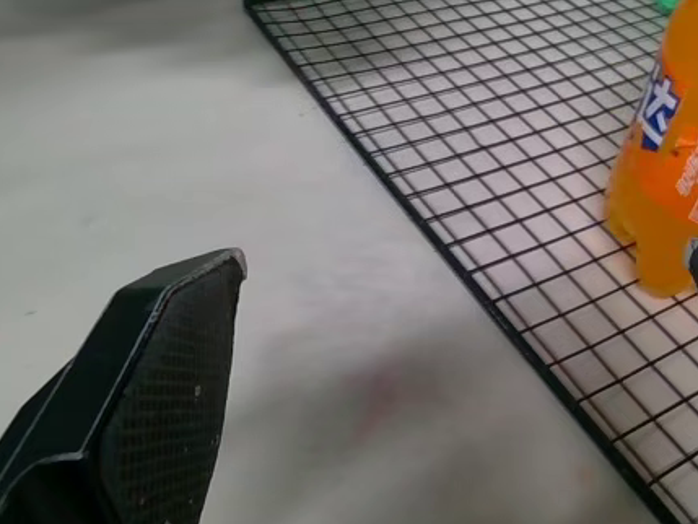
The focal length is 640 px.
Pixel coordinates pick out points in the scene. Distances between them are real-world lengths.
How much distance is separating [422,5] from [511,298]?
0.18 m

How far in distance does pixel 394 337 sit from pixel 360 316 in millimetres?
12

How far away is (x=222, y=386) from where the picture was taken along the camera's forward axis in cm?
9.5

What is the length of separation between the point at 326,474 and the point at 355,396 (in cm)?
2.2

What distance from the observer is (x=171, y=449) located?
0.249ft

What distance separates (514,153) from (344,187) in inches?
2.68

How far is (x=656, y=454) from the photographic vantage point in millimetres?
157

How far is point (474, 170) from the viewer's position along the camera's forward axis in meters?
0.23

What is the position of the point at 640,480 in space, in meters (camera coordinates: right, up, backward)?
(0.071, -0.053, -0.152)

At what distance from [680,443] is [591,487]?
0.098 ft

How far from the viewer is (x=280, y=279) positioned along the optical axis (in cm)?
18.9

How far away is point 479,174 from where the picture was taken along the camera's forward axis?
0.741 ft

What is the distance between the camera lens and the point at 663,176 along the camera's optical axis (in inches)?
6.53

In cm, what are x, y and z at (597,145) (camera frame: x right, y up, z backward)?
(9.8, 4.6, -24.3)

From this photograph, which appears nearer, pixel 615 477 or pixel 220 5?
pixel 615 477

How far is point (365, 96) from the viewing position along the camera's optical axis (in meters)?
0.25

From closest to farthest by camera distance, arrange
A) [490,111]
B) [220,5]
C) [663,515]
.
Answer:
[663,515]
[490,111]
[220,5]

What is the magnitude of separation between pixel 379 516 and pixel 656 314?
0.10 metres

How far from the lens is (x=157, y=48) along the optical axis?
0.27m

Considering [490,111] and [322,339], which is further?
[490,111]

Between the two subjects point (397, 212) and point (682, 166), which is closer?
point (682, 166)

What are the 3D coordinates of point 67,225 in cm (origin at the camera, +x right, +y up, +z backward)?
(-8.5, 1.1, -19.9)

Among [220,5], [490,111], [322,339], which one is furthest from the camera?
[220,5]
